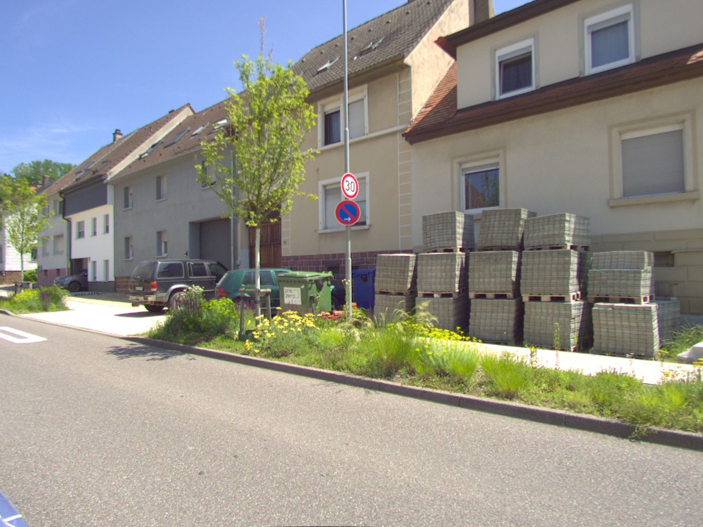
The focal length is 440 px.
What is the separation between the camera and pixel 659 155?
962 cm

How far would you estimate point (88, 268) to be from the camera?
90.6 feet

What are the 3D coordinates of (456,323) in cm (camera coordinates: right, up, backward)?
(209, -116, -892)

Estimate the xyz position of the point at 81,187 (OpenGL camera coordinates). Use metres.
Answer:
(-17.41, 4.78, -27.23)

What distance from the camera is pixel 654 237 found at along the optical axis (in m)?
9.47

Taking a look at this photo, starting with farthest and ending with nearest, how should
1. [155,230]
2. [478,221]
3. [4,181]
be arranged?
[155,230] → [4,181] → [478,221]

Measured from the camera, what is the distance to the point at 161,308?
49.4ft

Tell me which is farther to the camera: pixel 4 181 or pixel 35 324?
pixel 4 181

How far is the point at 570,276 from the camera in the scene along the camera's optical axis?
768cm

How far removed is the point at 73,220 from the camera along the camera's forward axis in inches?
1163

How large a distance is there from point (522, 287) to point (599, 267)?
6.70 ft

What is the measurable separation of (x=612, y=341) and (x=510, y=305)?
2035 millimetres

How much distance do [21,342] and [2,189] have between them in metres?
11.5

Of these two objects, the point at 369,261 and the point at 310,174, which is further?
the point at 310,174

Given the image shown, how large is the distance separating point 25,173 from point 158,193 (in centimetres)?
589

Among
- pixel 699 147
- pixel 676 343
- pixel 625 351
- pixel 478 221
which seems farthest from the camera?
pixel 478 221

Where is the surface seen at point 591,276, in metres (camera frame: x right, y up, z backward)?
(4.64, -0.24, -8.83)

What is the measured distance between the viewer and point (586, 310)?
796 centimetres

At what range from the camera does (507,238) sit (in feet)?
29.6

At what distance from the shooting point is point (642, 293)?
7.56 metres

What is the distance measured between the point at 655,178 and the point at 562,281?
3.94 m

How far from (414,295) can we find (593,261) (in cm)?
353

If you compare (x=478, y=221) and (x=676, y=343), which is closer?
(x=676, y=343)
